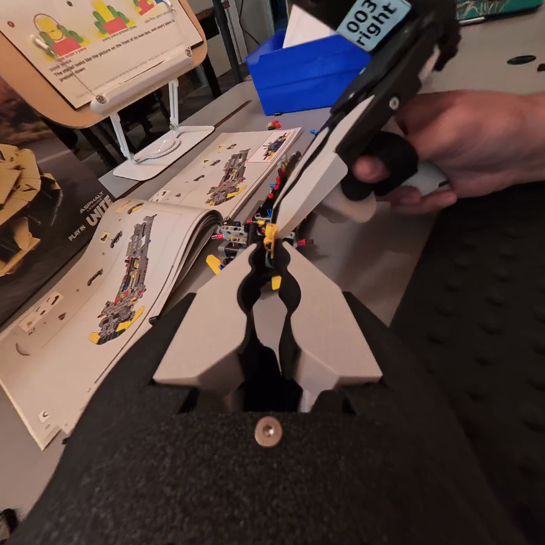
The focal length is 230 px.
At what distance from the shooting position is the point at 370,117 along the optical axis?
0.124 m

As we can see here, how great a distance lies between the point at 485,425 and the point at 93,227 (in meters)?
0.500

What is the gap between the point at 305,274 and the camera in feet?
0.350

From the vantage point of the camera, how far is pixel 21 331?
0.280 m

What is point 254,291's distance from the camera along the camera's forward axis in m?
0.105

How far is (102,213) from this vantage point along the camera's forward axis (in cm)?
38.3

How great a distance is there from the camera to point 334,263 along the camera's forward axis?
226 millimetres

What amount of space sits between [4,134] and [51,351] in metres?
0.268

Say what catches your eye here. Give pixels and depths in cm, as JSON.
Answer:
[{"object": "yellow connector", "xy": [269, 233], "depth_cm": 13.8}]

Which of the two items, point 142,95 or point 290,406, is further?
point 142,95

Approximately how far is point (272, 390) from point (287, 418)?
0.428 feet

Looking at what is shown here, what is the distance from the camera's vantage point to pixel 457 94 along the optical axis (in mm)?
147

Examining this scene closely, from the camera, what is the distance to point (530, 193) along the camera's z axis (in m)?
0.193

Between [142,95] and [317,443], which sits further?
[142,95]

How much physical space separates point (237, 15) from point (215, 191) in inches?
224.95

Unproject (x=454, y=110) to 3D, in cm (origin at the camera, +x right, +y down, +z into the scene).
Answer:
(11.0, -9.8, 13.9)

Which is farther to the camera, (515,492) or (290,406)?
(290,406)

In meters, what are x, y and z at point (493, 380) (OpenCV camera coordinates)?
(0.122, 0.060, 0.127)
